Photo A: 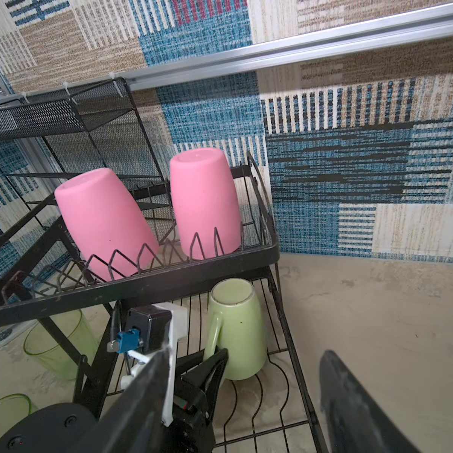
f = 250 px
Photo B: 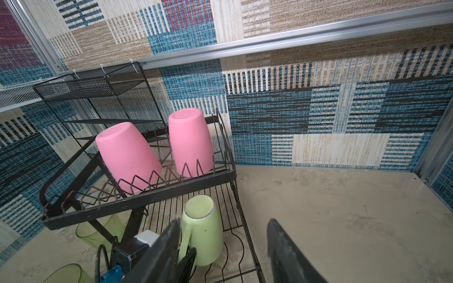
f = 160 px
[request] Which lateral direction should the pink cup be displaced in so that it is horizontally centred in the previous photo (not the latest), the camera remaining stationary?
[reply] Right
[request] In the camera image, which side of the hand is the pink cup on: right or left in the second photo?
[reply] Left
